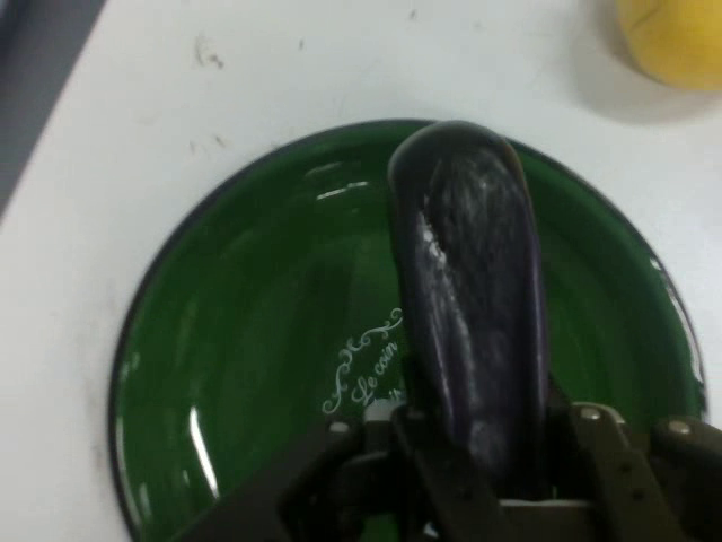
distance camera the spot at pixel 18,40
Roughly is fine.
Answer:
33 cm
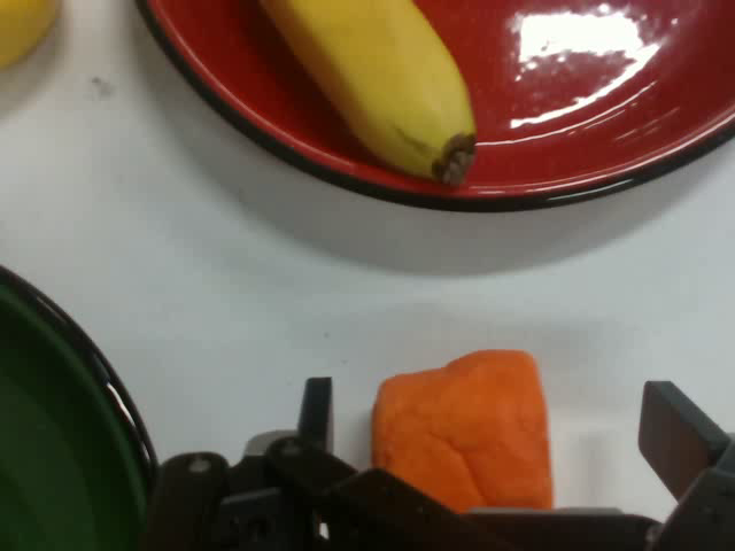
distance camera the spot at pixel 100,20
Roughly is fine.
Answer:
26 cm
